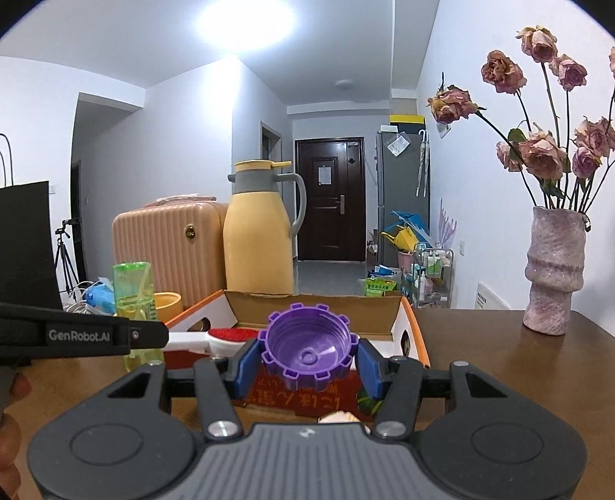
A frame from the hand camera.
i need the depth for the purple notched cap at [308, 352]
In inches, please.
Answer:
~5.8in
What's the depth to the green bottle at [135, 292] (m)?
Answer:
~0.171m
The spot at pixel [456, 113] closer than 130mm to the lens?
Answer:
No
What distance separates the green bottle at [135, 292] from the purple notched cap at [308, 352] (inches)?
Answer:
~4.9in
